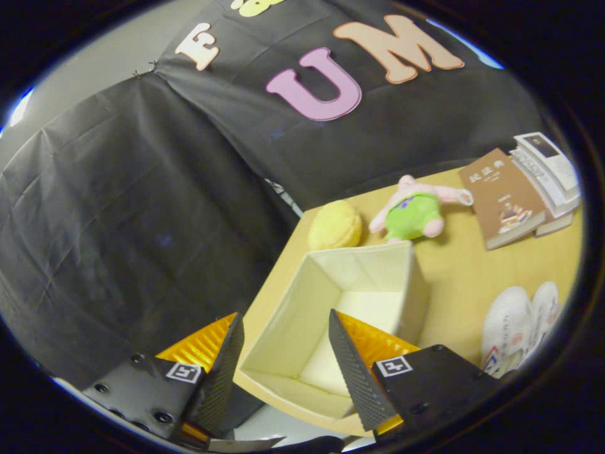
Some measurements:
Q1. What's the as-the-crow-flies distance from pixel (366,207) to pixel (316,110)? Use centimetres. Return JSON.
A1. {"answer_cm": 43.0}

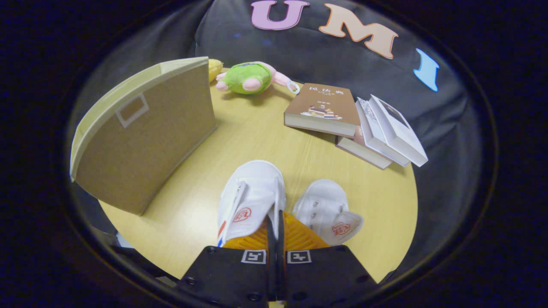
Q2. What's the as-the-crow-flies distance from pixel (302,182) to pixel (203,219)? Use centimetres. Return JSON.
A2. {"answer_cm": 18.0}

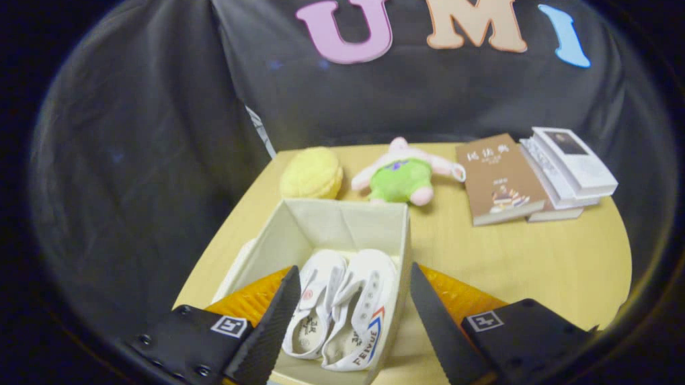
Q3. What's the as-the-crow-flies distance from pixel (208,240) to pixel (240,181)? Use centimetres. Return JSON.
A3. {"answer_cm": 29.4}

